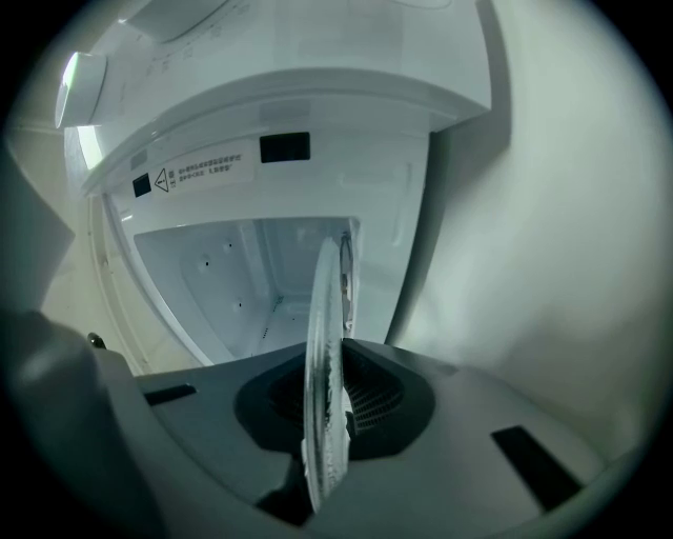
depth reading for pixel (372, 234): 7.7 centimeters.
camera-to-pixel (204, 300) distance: 16.8 centimeters.
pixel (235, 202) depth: 6.6 centimeters.
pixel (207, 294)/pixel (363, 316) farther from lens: Pixel (207, 294).
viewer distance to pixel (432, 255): 9.2 centimeters.
